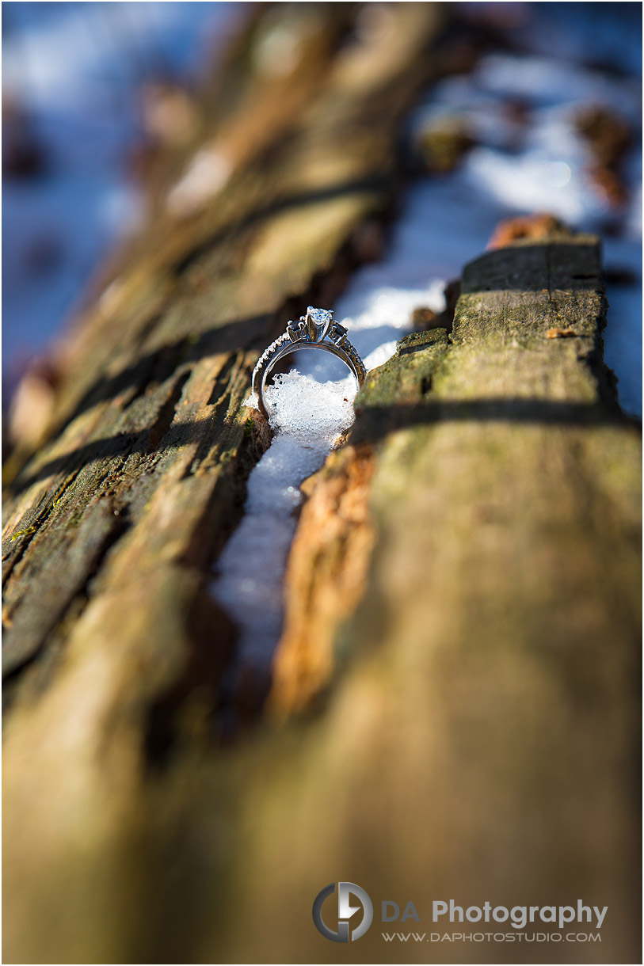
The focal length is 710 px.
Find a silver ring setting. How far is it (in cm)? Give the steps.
Position in the image: (307, 338)
Edge pixels: (253, 373), (346, 332)
Apparent size = sqrt((346 - 253)**2 + (373 - 332)**2) = 102 px
Actual size ~ 1.9 cm
Distance = focal length * actual size / apparent size = 710 * 1.9 / 102 = 13.2 cm
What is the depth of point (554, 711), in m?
0.078
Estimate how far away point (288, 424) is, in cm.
13.1
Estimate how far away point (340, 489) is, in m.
0.108
